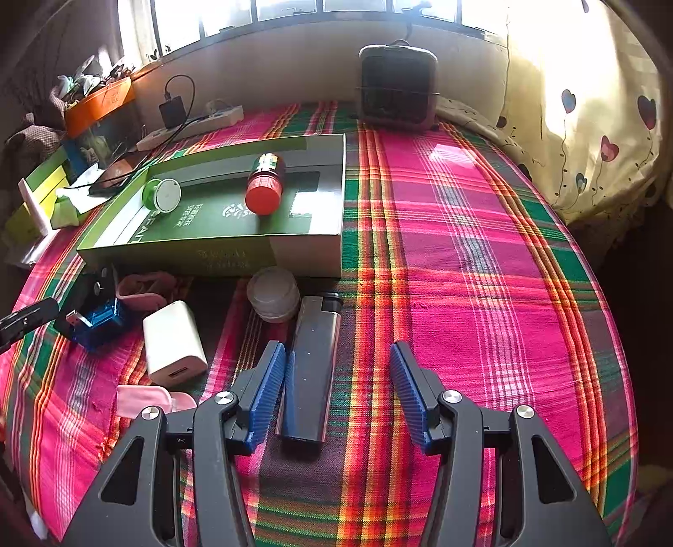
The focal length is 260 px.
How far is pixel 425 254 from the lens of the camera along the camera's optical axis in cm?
16.9

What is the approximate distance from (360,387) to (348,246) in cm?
9.5

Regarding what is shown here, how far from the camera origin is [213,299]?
0.15 meters

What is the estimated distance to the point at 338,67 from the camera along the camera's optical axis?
1.305 ft

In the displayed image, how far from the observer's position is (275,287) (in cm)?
13.6

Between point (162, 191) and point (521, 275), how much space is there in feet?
1.06

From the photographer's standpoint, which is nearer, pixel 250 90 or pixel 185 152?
pixel 185 152

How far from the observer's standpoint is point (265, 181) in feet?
0.60

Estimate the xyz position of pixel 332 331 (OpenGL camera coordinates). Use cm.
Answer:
(-0.1, -2.4, -12.6)

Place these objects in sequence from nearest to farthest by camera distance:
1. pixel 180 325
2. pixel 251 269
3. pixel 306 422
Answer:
pixel 306 422 → pixel 180 325 → pixel 251 269

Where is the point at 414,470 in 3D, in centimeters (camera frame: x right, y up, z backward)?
(3.6, -8.5, -9.0)

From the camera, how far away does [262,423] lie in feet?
0.25

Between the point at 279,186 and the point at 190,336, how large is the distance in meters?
0.13

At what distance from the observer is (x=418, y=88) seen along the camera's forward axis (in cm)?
26.6

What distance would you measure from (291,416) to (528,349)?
13.7 cm

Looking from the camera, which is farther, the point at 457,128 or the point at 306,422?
the point at 457,128

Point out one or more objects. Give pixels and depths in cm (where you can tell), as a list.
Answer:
- clear round jar (274,293)
- dark lighter (313,366): 11.6 cm
- green box (177,253): 14.5 cm
- black speaker-like box (398,84): 27.1 cm
- curtain (589,105)
- white charger (173,343): 11.3 cm

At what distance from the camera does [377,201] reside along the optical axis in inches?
8.21
